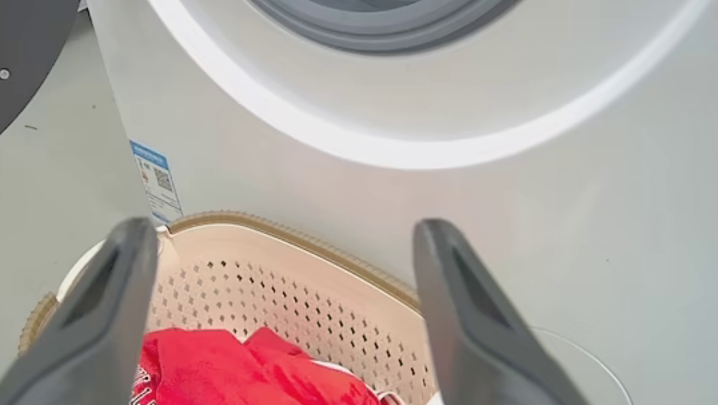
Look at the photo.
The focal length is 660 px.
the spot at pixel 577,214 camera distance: 40.7 centimetres.
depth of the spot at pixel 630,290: 41.3 centimetres.
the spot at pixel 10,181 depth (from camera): 92.1 centimetres.
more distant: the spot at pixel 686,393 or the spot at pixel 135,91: The spot at pixel 135,91.
